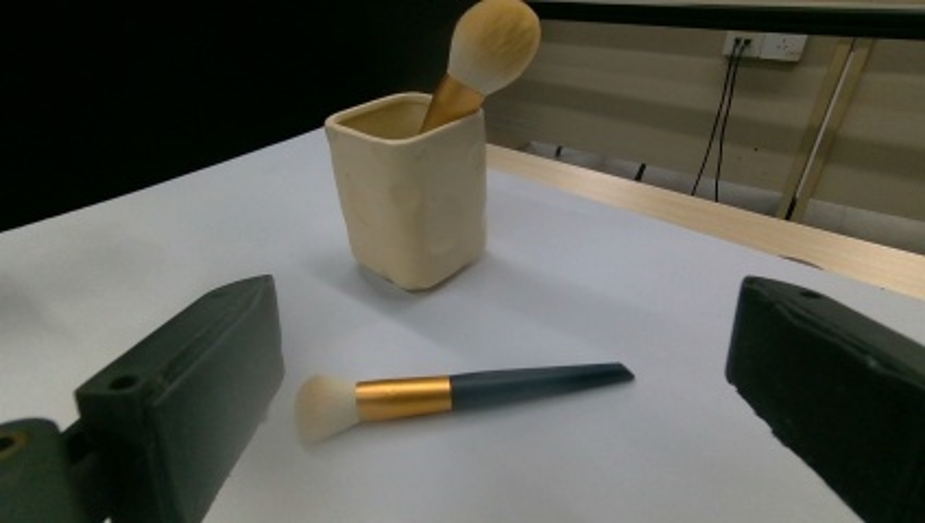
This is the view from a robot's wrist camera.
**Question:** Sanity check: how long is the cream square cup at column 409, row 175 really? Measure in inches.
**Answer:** 5 inches

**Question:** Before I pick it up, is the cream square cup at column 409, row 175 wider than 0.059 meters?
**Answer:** yep

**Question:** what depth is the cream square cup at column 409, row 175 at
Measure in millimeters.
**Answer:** 266 millimeters

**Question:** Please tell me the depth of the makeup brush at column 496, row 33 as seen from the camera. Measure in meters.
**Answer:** 0.25 meters

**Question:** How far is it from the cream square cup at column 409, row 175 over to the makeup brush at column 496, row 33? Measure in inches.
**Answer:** 3 inches

